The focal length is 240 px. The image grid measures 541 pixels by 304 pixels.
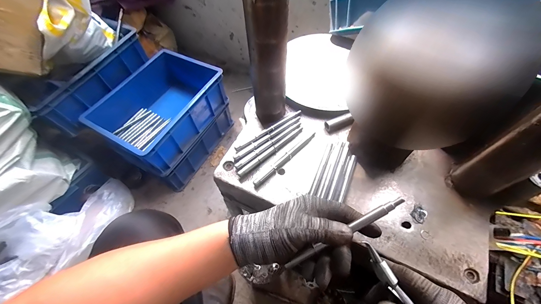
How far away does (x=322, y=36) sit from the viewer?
0.612m

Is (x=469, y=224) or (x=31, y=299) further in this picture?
(x=469, y=224)

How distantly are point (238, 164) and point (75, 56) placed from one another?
67.5 cm

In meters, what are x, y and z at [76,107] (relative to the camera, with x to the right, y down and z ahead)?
(-0.596, -0.137, 0.726)

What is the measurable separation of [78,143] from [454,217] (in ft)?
3.705

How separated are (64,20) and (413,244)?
2.984 feet

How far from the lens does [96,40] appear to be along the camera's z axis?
0.741 m

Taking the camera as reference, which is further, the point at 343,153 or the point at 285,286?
the point at 285,286

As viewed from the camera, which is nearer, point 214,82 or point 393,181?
point 393,181

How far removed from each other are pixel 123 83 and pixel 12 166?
37.9cm

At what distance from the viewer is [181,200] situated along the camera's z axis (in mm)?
880

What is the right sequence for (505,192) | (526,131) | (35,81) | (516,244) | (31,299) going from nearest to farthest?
(31,299), (526,131), (505,192), (516,244), (35,81)

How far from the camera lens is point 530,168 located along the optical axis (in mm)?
312

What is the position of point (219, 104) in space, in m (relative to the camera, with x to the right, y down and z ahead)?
(-0.194, -0.179, 0.893)

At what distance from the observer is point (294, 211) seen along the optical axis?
0.273 m

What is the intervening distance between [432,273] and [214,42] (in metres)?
1.315

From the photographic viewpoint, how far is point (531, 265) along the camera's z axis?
0.425 meters

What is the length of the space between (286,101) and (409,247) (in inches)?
13.53

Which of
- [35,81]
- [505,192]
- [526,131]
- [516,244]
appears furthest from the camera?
[35,81]

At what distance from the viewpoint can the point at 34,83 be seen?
0.657 meters

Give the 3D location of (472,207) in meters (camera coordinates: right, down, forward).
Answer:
(0.341, 0.094, 0.400)

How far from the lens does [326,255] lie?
0.941 feet

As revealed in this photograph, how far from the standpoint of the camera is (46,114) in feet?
2.214
